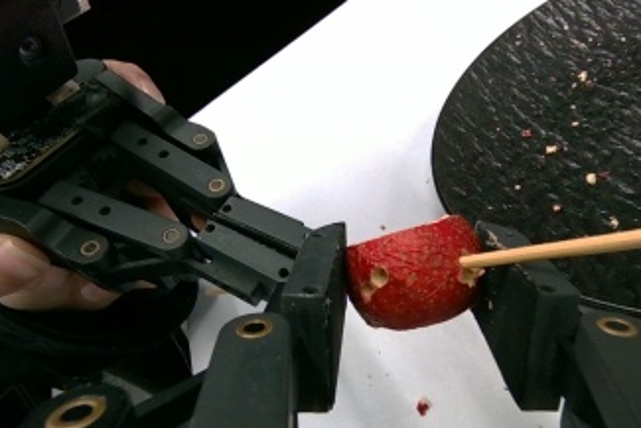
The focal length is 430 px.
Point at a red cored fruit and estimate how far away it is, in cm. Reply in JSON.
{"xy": [411, 285], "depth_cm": 8.6}
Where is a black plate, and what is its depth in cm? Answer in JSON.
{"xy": [576, 83], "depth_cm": 20.4}
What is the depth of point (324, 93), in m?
0.37
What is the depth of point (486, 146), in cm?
19.9
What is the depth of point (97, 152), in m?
0.15
